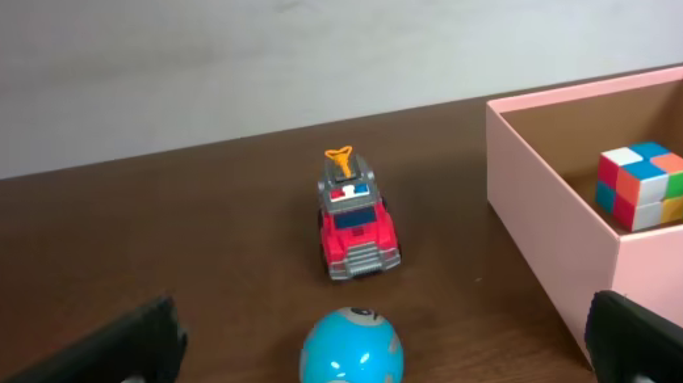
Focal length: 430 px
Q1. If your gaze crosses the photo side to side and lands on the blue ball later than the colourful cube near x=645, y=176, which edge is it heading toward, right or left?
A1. left

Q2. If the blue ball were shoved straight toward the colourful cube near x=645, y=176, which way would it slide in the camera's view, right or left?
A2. right

